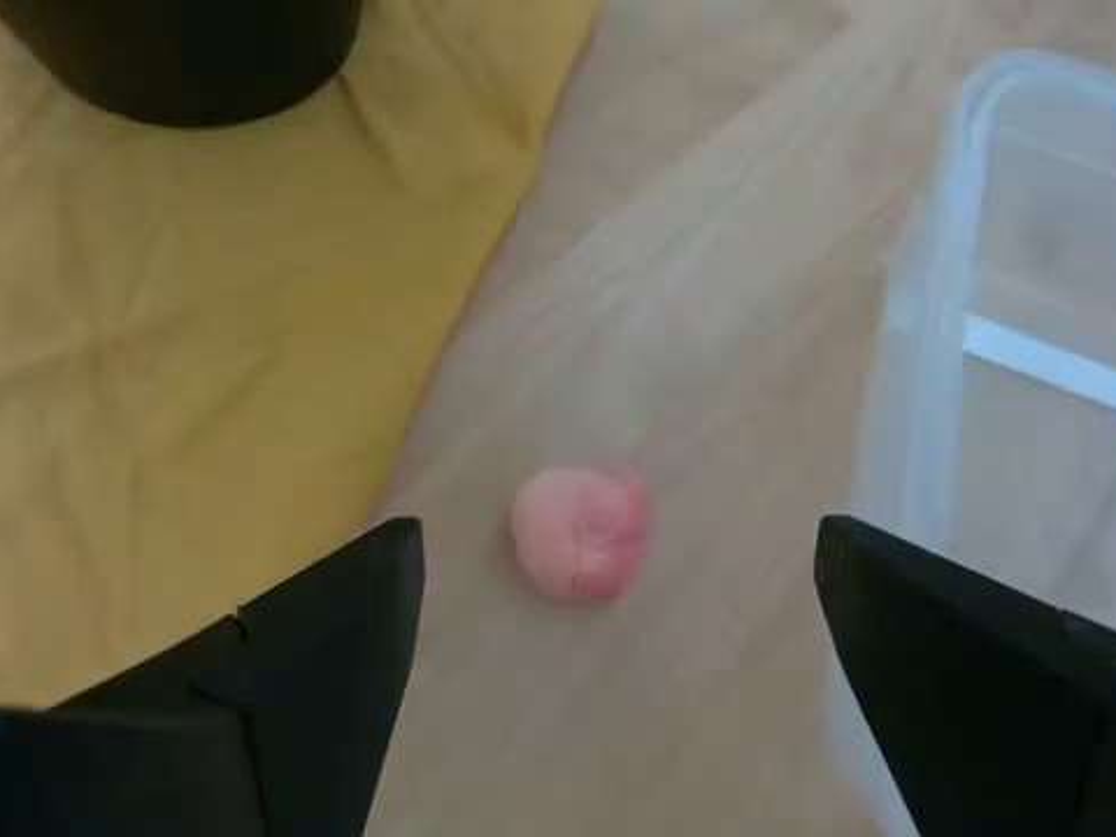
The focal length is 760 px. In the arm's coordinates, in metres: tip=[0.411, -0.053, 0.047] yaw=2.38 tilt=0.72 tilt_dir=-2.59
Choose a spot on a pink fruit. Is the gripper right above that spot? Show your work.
Pink fruit: at (582, 533)
Going straight down, the gripper lands at: (560, 596)
Error right in the image ≈ 0.004 m
Error up in the image ≈ 0.012 m
Image right, in the arm's axes = (cos(yaw), sin(yaw)) = (cos(2.38), sin(2.38)) = (-0.724, 0.690)
Image up, in the arm's axes = (-sin(yaw), cos(yaw)) = (-0.690, -0.724)
Move = error right × image right + error up × image up = 0.004 × (-0.724, 0.690) + 0.012 × (-0.690, -0.724) = (-0.011, -0.006) m
Goal = tip + move = (0.411, -0.053) + (-0.011, -0.006) = (0.400, -0.059) m
Distance to move = √((-0.011)² + (-0.006)²) = 0.013 m
Lined up (within 0.02 m)? 0.013 < 0.02, so yes
